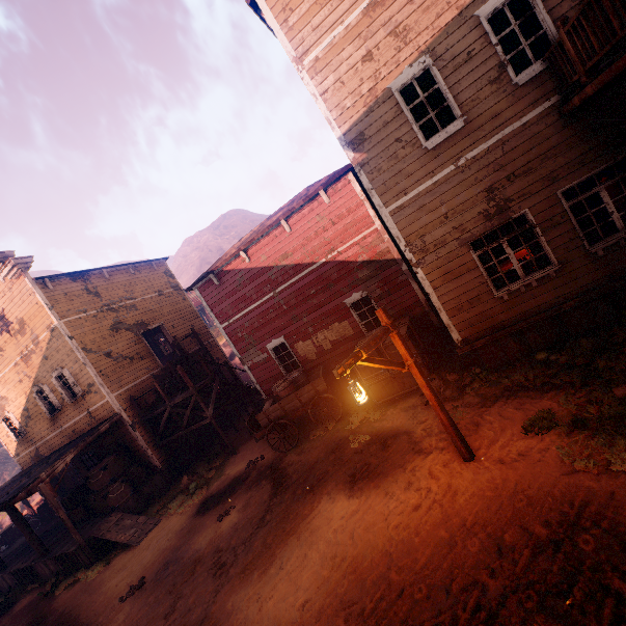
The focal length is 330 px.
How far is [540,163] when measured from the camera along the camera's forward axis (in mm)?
7093

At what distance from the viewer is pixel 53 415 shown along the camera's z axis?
1678cm

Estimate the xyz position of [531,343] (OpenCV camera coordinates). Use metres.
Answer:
(5.40, 0.75, 8.16)

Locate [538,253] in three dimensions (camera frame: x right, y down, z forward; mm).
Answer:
(5234, -1369, 7673)

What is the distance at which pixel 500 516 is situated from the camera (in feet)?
16.0

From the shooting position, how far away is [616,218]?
22.8 ft

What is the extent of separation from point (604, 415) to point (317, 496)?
6066 mm

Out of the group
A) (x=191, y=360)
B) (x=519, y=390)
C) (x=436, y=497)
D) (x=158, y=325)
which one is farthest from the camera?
(x=158, y=325)

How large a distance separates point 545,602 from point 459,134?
8177 millimetres

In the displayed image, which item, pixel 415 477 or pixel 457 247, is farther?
pixel 457 247

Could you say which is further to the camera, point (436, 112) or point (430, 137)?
point (430, 137)

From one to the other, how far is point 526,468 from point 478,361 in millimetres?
3643

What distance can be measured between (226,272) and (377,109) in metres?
8.32

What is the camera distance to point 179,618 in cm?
689

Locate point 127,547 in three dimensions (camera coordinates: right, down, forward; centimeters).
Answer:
(-661, 836, 1180)

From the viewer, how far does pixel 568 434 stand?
18.1 feet

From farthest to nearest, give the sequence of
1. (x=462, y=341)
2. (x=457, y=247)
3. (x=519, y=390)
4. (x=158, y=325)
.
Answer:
(x=158, y=325)
(x=462, y=341)
(x=457, y=247)
(x=519, y=390)

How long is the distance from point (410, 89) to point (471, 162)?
776 centimetres

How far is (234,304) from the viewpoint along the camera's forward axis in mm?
13973

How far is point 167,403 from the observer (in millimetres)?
14809

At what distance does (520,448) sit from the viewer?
5833mm

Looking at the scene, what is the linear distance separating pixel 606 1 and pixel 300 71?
229 inches

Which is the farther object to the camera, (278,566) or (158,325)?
(158,325)
